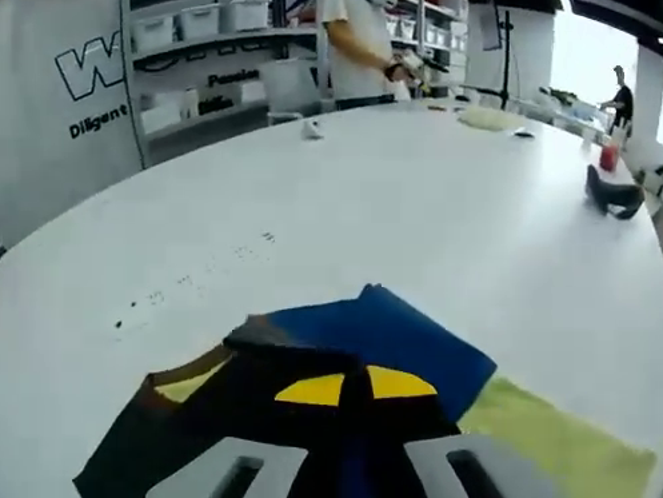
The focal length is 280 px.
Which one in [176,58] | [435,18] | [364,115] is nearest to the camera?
[364,115]

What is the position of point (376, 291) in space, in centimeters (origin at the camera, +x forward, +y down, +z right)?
(27.2, 4.2, 4.4)

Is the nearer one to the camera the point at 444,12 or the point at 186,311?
the point at 186,311

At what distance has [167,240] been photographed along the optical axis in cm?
38.0

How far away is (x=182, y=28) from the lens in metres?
1.239

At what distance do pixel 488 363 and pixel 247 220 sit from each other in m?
0.360

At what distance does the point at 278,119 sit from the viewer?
149.4cm

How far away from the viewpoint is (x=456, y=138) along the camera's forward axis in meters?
0.727

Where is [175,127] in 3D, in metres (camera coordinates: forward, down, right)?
(1.494, -0.768, -1.010)

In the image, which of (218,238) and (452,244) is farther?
(218,238)

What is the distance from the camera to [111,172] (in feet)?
5.625

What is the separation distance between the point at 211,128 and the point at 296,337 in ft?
6.975

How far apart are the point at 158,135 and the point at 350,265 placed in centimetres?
171.9

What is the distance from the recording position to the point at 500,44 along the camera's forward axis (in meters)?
1.143

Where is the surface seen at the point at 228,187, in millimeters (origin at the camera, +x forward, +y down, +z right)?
(513, -117, -199)

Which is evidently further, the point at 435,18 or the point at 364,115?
the point at 435,18

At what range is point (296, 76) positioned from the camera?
5.636 ft

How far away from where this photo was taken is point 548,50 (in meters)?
2.504

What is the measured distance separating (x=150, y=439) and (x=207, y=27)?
6.936ft

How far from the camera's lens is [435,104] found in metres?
1.223

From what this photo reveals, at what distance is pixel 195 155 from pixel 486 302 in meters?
0.792

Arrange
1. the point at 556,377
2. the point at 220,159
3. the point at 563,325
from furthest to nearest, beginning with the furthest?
the point at 220,159, the point at 563,325, the point at 556,377

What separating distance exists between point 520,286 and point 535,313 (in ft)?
0.135
